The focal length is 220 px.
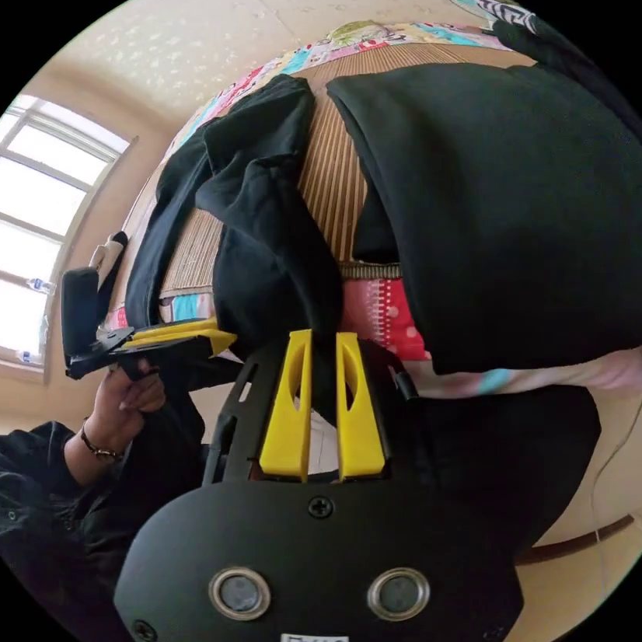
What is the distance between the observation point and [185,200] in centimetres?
38.4

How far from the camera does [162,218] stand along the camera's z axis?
1.438ft

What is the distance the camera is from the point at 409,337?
17.9 centimetres

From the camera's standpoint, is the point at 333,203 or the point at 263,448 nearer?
the point at 263,448

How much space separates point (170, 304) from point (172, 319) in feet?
0.09

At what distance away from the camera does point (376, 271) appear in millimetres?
185

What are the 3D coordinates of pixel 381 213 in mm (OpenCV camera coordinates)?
(48, -87, 161)

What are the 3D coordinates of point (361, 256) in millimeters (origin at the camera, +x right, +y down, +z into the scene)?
(34, -55, 178)

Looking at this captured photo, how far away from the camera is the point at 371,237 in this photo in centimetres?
16.8

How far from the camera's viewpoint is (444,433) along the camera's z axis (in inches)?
6.37

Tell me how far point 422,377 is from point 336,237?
0.16m

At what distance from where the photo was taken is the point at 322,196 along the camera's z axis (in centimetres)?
22.9

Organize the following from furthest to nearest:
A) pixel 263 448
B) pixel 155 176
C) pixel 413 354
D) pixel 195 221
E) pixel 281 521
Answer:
pixel 155 176
pixel 195 221
pixel 413 354
pixel 263 448
pixel 281 521

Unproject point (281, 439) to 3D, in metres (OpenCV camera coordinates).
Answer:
(-0.013, 0.038, 0.063)

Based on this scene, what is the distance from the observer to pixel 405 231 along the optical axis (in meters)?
0.10

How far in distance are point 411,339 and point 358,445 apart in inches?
5.36

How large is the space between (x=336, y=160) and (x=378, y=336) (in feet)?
0.74

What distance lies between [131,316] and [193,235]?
0.872 ft

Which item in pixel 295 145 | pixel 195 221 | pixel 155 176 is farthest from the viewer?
pixel 155 176

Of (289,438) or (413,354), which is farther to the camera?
(413,354)

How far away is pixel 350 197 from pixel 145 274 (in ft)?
1.49

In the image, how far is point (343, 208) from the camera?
0.21 metres
